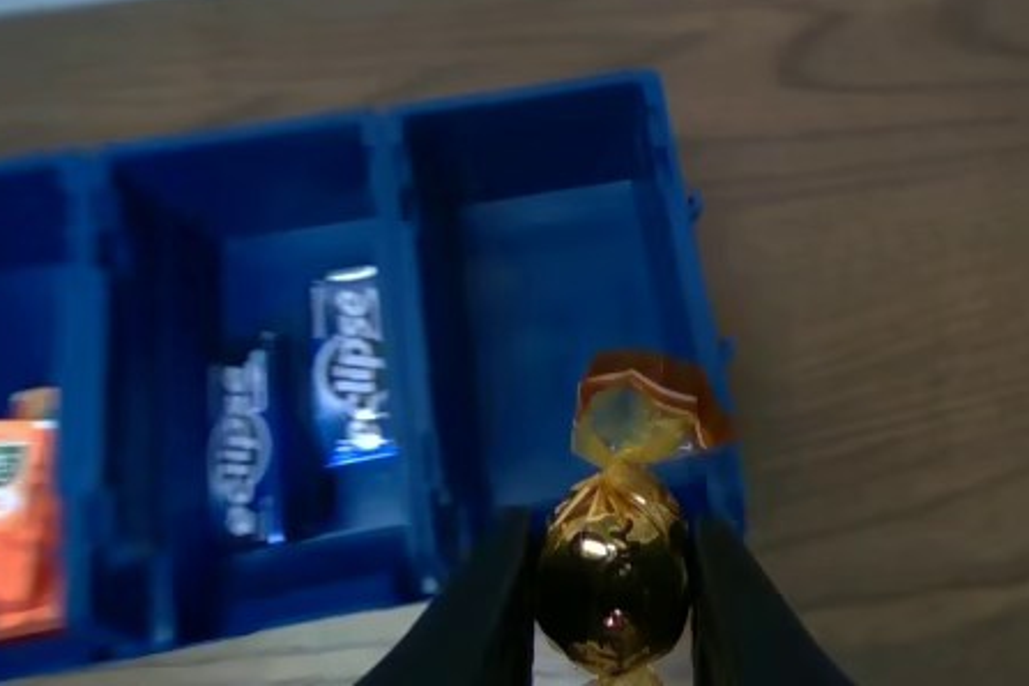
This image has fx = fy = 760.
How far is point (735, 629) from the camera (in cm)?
6.5
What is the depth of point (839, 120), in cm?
36.5
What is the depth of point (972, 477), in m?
0.317
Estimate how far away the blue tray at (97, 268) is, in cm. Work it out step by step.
True size ≈ 17.2 cm
Edge pixels: (261, 127), (330, 612)
Size in pixels = √((330 − 261)² + (612 − 127)²) = 490 px
Depth = focal length × true size / size in pixels = 760 × 17.2 / 490 = 26.7 cm
